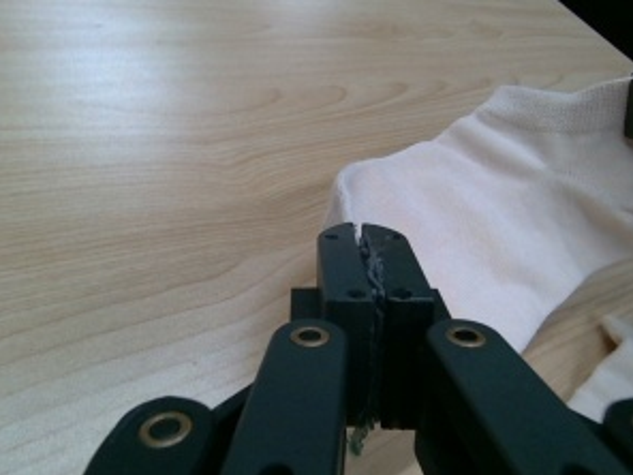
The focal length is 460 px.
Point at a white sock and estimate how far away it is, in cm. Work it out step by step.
Pixel: (527, 197)
Edge pixels: (455, 124), (578, 283)
Apparent span = √((578 − 455)² + (283 − 124)²) = 201 px
Physical span ≈ 8.2 cm
Distance from the camera = focal length × physical span ÷ apparent span = 460 × 8.2 ÷ 201 = 18.8 cm
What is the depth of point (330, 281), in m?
0.090
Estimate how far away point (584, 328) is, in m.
0.212
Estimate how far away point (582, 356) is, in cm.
20.1
